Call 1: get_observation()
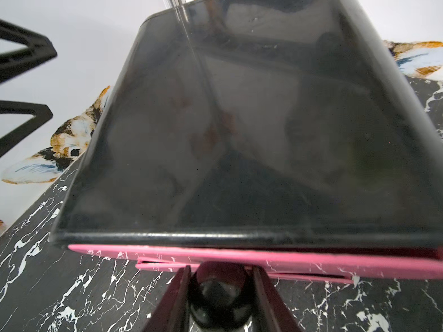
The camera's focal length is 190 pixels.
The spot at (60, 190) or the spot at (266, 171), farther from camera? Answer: the spot at (60, 190)
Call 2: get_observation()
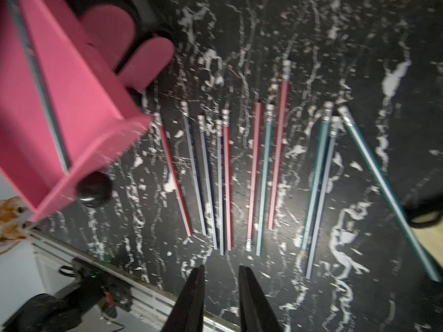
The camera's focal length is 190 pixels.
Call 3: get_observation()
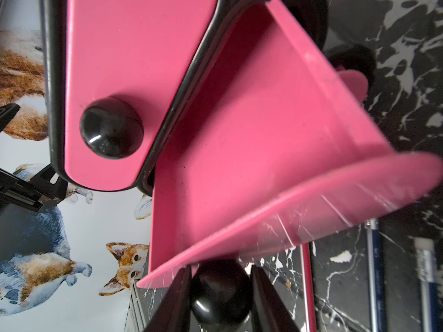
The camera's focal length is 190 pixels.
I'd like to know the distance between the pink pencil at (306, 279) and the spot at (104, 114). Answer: approx. 17.5 cm
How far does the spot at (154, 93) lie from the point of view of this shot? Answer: approx. 10.5 cm
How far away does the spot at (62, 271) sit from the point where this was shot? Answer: approx. 49.4 cm
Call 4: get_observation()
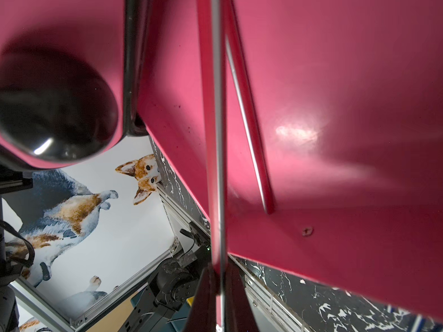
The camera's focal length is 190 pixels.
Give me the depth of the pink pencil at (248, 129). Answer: approx. 11.0 cm
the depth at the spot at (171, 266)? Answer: approx. 39.8 cm
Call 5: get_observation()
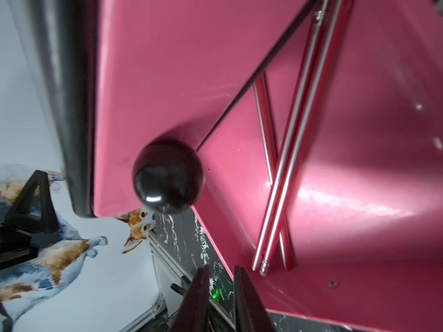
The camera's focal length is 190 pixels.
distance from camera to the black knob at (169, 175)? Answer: approx. 7.3 cm
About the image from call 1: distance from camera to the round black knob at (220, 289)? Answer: approx. 7.2 cm
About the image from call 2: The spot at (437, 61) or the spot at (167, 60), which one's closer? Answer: the spot at (437, 61)
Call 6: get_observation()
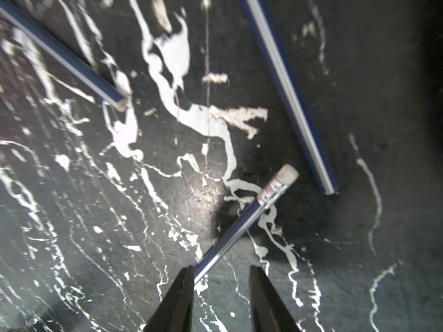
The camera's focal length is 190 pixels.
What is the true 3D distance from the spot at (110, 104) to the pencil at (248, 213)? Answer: approx. 8.7 cm
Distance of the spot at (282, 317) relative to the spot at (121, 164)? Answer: approx. 10.4 cm
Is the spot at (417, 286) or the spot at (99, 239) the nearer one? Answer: the spot at (417, 286)
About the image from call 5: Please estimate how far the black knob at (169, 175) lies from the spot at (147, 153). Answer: approx. 1.2 cm
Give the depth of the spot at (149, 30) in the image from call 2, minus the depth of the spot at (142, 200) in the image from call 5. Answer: 12.5 cm
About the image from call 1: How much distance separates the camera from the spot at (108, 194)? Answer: approx. 9.2 cm
